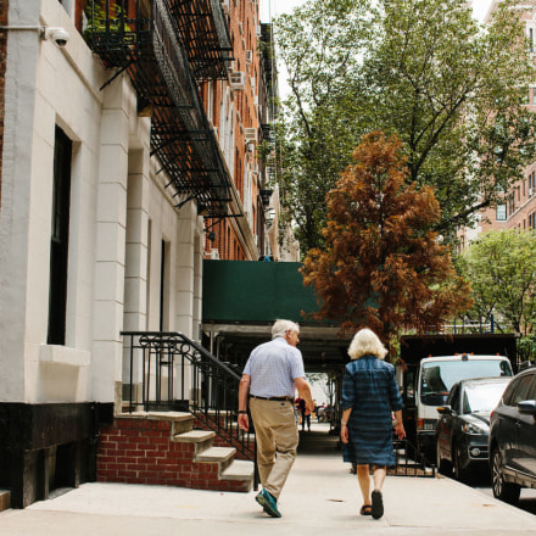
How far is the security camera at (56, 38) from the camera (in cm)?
960.9
